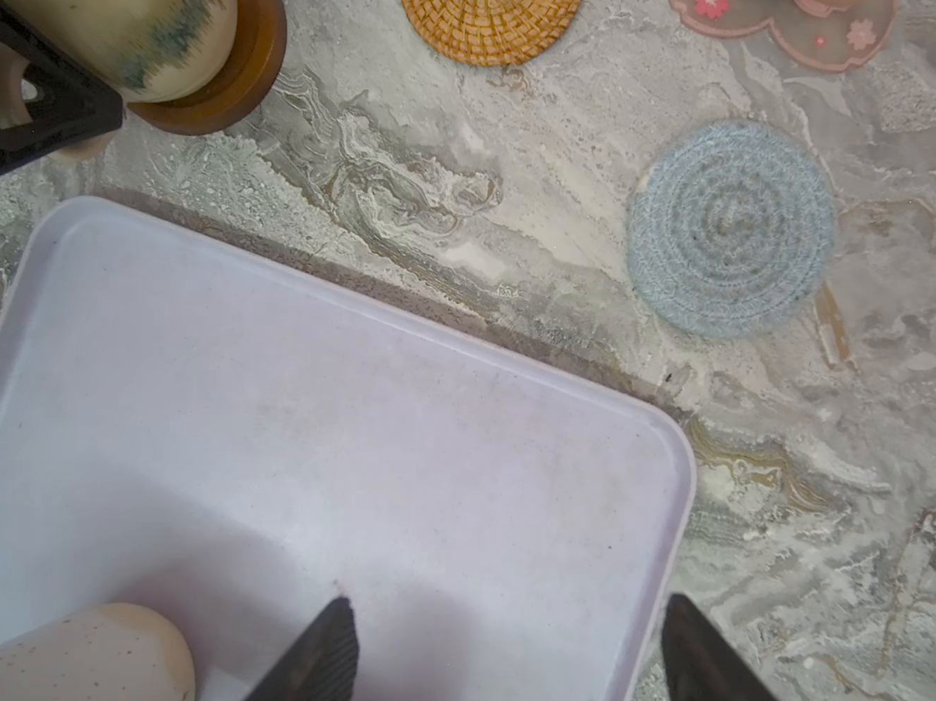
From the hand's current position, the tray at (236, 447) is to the left.
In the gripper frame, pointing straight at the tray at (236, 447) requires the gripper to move down.
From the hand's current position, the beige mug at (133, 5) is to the left.
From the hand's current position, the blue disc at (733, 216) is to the right.
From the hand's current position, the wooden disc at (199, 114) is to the left.
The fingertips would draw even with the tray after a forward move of 14.8 centimeters.
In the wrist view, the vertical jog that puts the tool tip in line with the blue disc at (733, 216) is 3.8 centimeters up.
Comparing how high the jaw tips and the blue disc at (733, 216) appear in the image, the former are lower.
